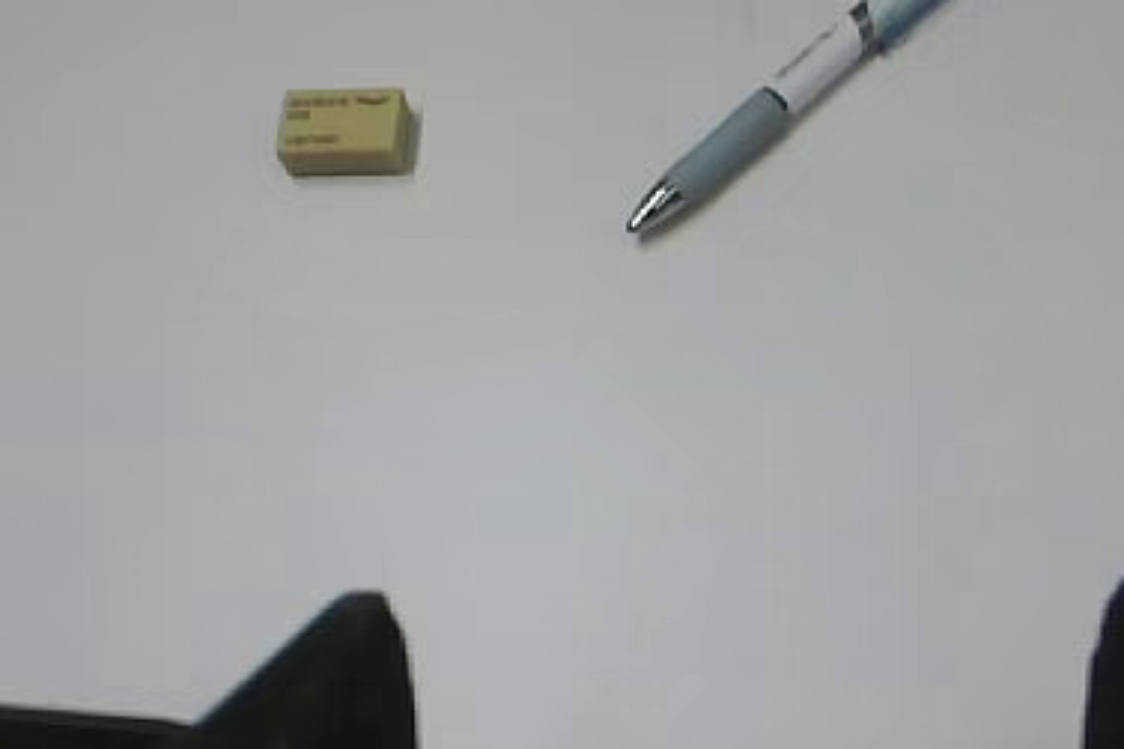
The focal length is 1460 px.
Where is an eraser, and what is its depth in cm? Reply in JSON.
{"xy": [350, 129], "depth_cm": 38.6}
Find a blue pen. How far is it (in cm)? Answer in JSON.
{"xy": [818, 61], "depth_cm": 38.9}
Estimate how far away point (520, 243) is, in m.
0.380
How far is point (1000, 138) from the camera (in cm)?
38.6
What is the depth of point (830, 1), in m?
0.410
